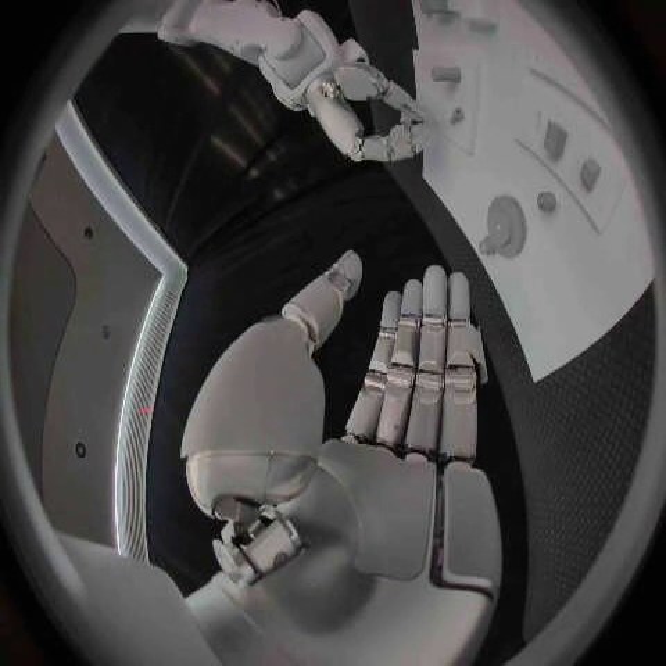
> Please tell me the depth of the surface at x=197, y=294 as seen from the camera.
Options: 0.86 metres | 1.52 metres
1.52 metres
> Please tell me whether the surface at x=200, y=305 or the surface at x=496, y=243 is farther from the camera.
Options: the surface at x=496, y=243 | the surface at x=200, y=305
the surface at x=200, y=305
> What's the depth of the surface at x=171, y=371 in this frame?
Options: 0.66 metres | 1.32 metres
1.32 metres
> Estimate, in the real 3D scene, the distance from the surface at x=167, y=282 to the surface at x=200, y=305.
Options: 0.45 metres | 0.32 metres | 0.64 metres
0.64 metres
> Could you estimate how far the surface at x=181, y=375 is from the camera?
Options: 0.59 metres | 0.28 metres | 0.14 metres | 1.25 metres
1.25 metres
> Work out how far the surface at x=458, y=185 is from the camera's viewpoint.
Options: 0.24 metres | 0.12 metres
0.24 metres
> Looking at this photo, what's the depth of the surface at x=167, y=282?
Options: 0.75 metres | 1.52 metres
1.52 metres
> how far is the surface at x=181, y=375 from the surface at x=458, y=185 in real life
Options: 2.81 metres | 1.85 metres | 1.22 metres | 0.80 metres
1.85 metres
